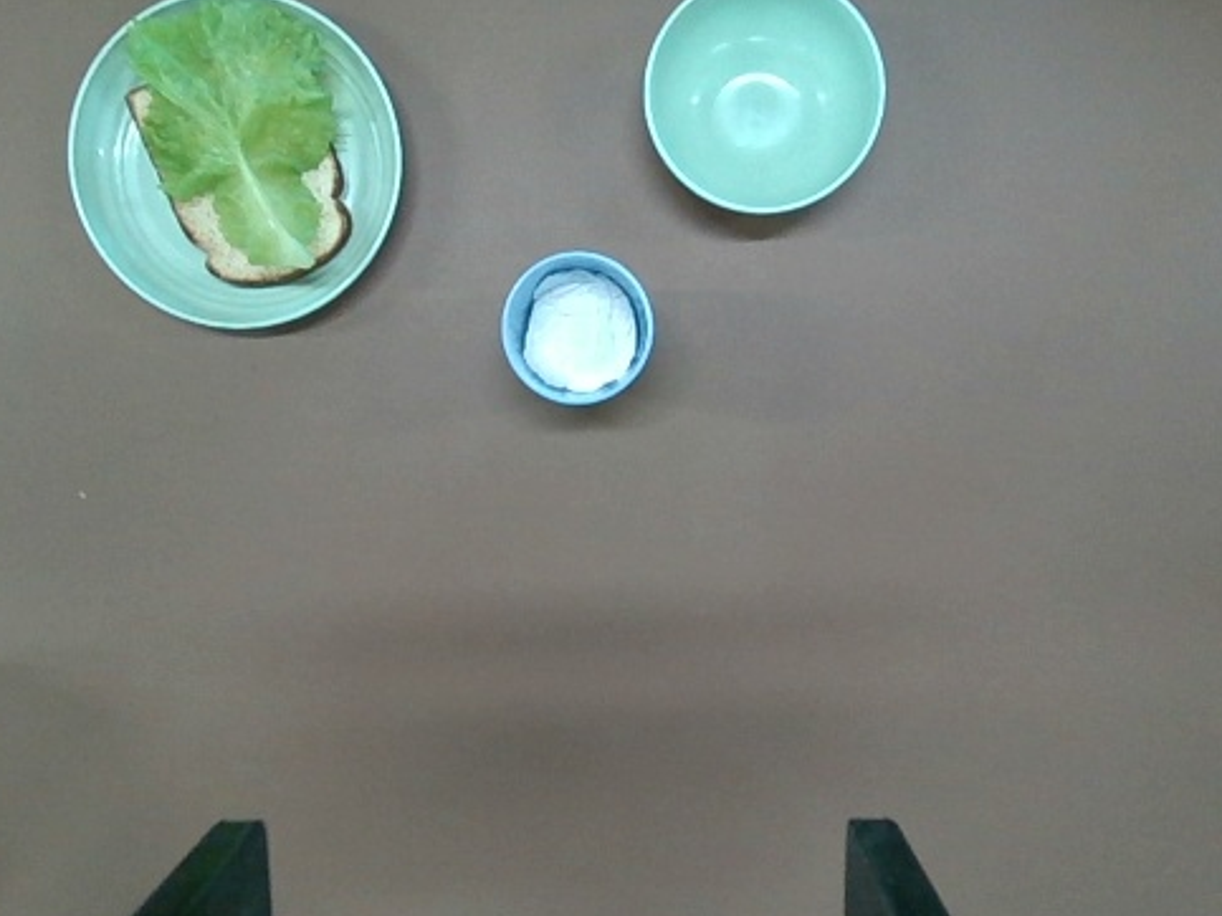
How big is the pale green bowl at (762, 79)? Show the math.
Real size ≈ 13.4 cm
Opposite edges: (678, 177), (851, 3)
Apparent size = sqrt((851 - 678)^2 + (177 - 3)^2) = 245 px
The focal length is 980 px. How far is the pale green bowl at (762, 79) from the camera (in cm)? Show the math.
Depth = focal length * real size / apparent size = 980 * 13.4 / 245 = 53.6 cm
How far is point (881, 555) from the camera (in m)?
0.622
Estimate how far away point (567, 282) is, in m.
0.560
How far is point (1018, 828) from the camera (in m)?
0.637
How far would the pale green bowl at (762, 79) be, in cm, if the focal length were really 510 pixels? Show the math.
Depth = focal length * real size / apparent size = 510 * 13.4 / 245 = 27.9 cm
